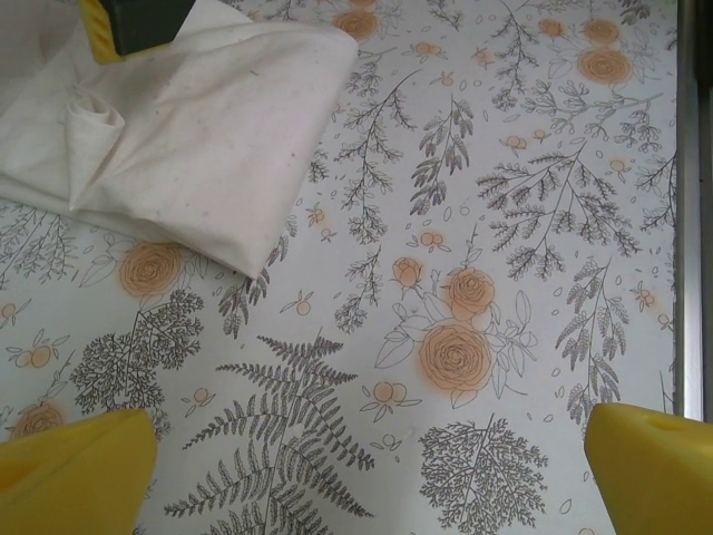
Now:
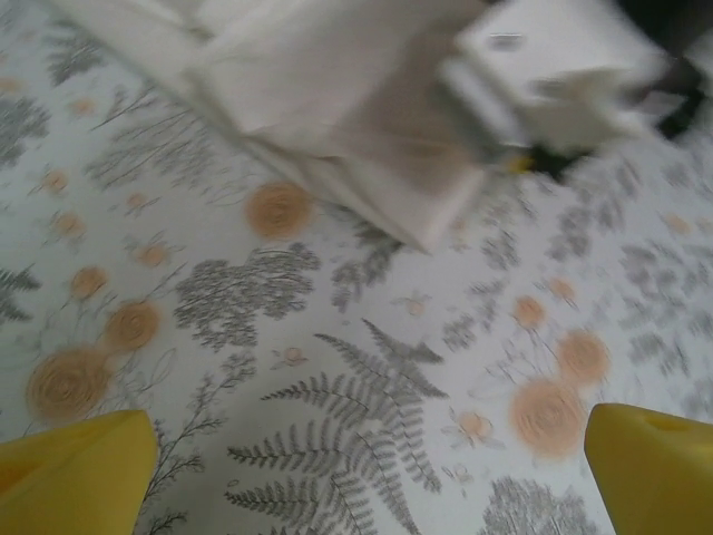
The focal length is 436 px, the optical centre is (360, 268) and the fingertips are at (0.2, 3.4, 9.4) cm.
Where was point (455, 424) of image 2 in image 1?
[370, 399]
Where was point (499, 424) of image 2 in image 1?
[411, 383]
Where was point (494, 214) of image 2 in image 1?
[351, 195]
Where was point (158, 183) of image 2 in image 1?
[26, 285]
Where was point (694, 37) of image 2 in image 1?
out of view
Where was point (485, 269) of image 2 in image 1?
[357, 247]
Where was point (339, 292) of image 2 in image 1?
[228, 321]
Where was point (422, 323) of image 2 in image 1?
[314, 319]
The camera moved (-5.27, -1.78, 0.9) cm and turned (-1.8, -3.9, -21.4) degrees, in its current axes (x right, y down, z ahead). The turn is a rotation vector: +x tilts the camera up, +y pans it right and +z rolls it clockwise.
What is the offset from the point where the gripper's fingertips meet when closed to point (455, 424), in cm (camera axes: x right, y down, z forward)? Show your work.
In image 1: (370, 399)
Lens distortion: small
Corrected for the turn = (370, 399) rotated by (1.8, 3.9, 21.4) degrees = (353, 385)
Parallax in x = 353 − 455 = -102 px
Pixels from centre = 353 − 360 = -7 px
Depth = (focal length × move right − pixels from centre × move ahead) ÷ parallax = (436 × (-5.27) − (-7) × 0.9) ÷ (-102) = (-2297.72 − (-6.3)) ÷ (-102) = -2291.42 ÷ (-102) = 22.5 cm
Right of the camera = (x − centre x) × depth ÷ focal length = (455 − 360) × 22.5 ÷ 436 = 4.9 cm
Down from the camera = (y − centre y) × depth ÷ focal length = (424 − 268) × 22.5 ÷ 436 = 8.1 cm
Offset = (right, down, depth) − fingertips = (4.9, 8.1, 22.5) − (0.2, 3.4, 9.4) = (4.7, 4.7, 13.1) cm
Between the fingers? no
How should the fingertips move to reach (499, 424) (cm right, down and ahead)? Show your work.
In image 1: (411, 383)
Lens distortion: small
Corrected for the turn = (411, 383) rotated by (1.8, 3.9, 21.4) degrees = (397, 386)
Parallax in x = 397 − 499 = -102 px
Pixels from centre = 397 − 360 = 37 px
Depth = (focal length × move right − pixels from centre × move ahead) ÷ parallax = (436 × (-5.27) − 37 × 0.9) ÷ (-102) = (-2297.72 − 33.3) ÷ (-102) = -2331.02 ÷ (-102) = 22.9 cm
Right of the camera = (x − centre x) × depth ÷ focal length = (499 − 360) × 22.9 ÷ 436 = 7.3 cm
Down from the camera = (y − centre y) × depth ÷ focal length = (424 − 268) × 22.9 ÷ 436 = 8.2 cm
Offset = (right, down, depth) − fingertips = (7.3, 8.2, 22.9) − (0.2, 3.4, 9.4) = (7.1, 4.8, 13.5) cm
Between the fingers? no
